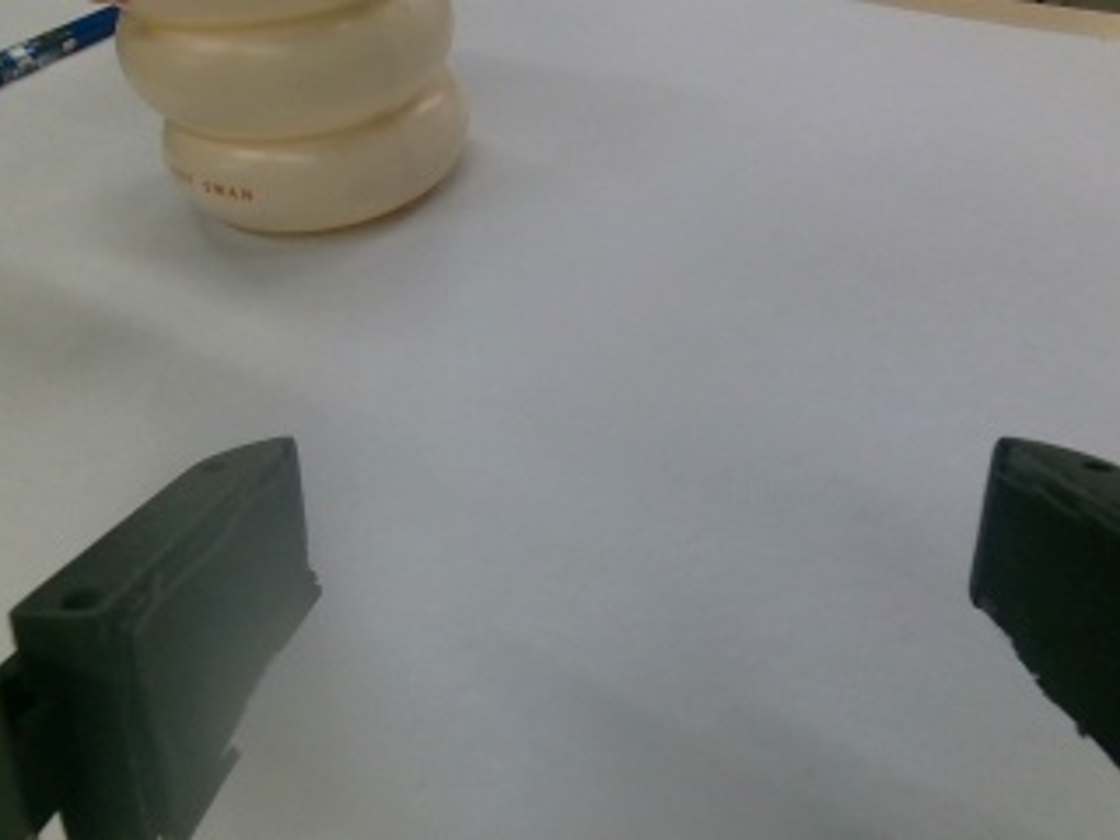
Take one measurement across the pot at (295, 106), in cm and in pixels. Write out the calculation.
Physical size ≈ 9.0 cm
Opposite edges: (162, 117), (463, 117)
Apparent size = 463 - 162 = 301 px
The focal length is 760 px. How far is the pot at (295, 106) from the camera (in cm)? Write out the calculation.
Distance = focal length * physical size / apparent size = 760 * 9.0 / 301 = 22.7 cm
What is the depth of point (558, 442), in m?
0.179
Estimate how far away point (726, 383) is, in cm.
18.9
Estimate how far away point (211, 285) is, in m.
0.232
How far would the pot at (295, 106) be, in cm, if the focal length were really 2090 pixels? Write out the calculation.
Distance = focal length * physical size / apparent size = 2090 * 9.0 / 301 = 62.5 cm
